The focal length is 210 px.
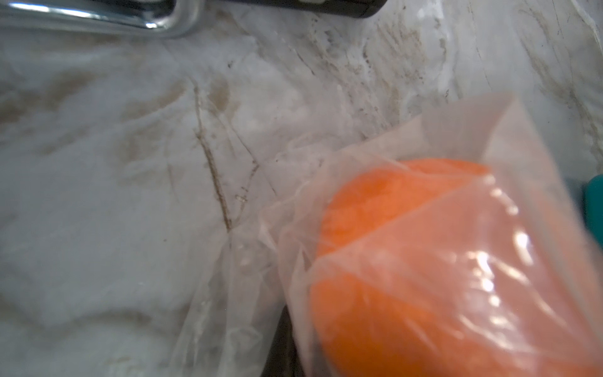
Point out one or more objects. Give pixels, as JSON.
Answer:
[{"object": "clear zip-top bag", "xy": [457, 136]}]

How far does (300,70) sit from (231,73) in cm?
3.4

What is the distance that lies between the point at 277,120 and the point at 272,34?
0.04 m

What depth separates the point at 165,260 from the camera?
0.267 ft

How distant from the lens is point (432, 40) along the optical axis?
0.455 ft

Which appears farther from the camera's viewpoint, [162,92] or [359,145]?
[359,145]

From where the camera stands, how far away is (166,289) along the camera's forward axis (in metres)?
0.08

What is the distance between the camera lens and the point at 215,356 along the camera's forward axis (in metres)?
0.09

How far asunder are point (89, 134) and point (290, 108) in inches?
3.09

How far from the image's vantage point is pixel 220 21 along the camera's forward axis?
9.3cm

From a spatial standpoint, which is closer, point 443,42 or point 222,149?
point 222,149

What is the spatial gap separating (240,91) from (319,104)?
0.129 feet

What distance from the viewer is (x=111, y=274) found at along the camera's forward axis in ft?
0.25

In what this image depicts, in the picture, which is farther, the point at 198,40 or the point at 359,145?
the point at 359,145

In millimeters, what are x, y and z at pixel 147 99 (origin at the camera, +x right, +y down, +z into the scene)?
(-59, -35, 82)

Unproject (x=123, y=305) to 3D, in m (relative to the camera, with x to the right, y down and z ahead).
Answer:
(-0.063, 0.037, 0.076)

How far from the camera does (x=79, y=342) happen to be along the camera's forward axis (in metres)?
0.07

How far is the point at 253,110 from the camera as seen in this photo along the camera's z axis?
9.6 centimetres
